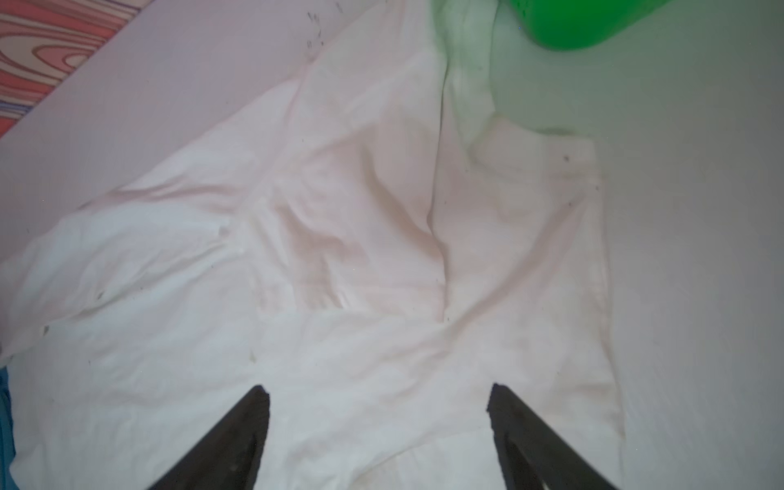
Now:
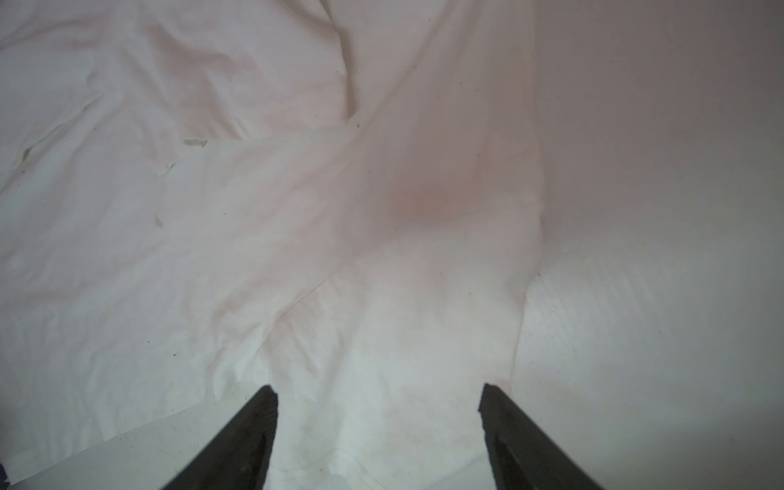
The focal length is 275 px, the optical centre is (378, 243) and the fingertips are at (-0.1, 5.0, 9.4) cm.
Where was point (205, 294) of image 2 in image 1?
[283, 433]
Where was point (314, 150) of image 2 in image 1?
[406, 331]
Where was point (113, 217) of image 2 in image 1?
[211, 343]
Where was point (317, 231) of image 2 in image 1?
[404, 403]
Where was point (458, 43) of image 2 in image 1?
[542, 278]
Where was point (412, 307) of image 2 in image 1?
out of view
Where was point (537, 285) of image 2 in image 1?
out of view
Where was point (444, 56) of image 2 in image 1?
[529, 286]
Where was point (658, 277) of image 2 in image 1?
out of view
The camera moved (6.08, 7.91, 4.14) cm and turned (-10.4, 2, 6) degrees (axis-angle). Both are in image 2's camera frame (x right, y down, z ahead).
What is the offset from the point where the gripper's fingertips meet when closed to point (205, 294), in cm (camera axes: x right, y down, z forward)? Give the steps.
Same point in image 1: (283, 433)
Lens distortion: small
Without the rotation = (283, 433) rotated by (10.4, -2, -6) degrees = (299, 377)
Parallax in x = 299 − 205 = 94 px
Pixels from centre = 299 − 378 = -79 px
Depth = (focal length × move right − pixels from centre × move ahead) / parallax = (275 × 6.08 − (-79) × 4.14) / 94 = (1672 − (-327.06)) / 94 = 1999.06 / 94 = 21.3 cm
Right of the camera ≈ -13.4 cm
Down from the camera ≈ 3.7 cm
From the fingertips = (right, down, depth) − fingertips = (-13.4, 3.7, 21.3) − (-0.1, 5.0, 9.4) = (-13.3, -1.3, 11.9) cm
Is that point where the fingertips would close? no
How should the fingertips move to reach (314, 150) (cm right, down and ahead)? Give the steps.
Same point in image 1: (406, 331)
Lens distortion: small, but non-square pixels can throw off triangulation
Depth by eye ≈ 17.8 cm
Right of the camera ≈ -4.1 cm
Down from the camera ≈ -5.6 cm
From the fingertips = (right, down, depth) − fingertips = (-4.1, -5.6, 17.8) − (-0.1, 5.0, 9.4) = (-4.0, -10.6, 8.4) cm
Is that point where the fingertips would close? no
